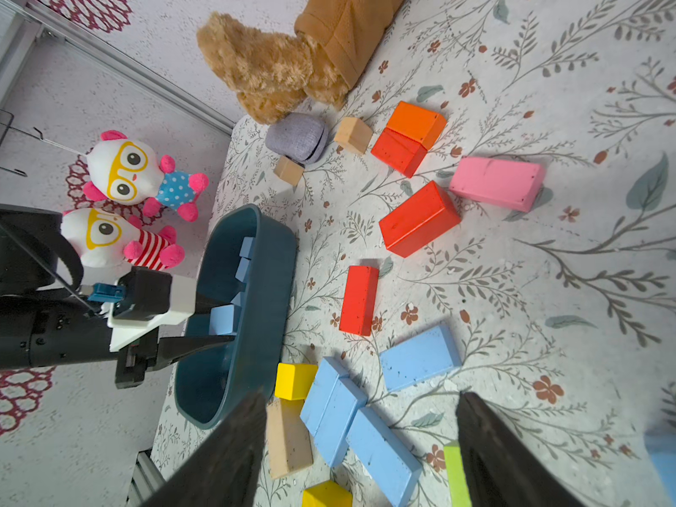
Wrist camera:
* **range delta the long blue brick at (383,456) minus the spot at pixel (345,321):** -6.1 cm
